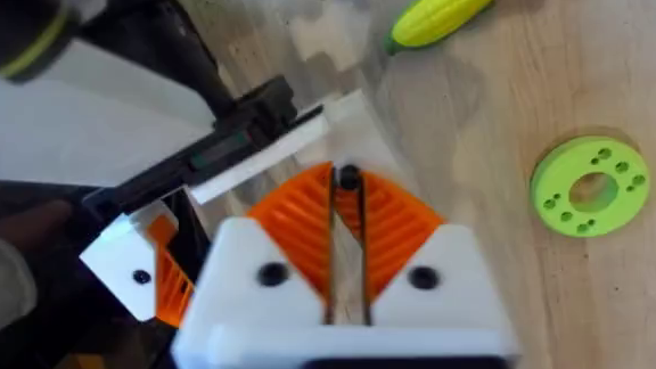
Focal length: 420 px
Q: Say which is more distant from the camera: the plain white holder at (351, 126) or the yellow vegetable at (445, 10).
A: yellow vegetable
Q: Find which of the surface at (41, 242) and the surface at (338, 140) lies farther from the camera.
A: surface at (41, 242)
Q: camera distance: the surface at (63, 165) less than the surface at (1, 239)?
A: Yes
Q: Quick one: depth of the surface at (575, 211) (millimeters)?
A: 347
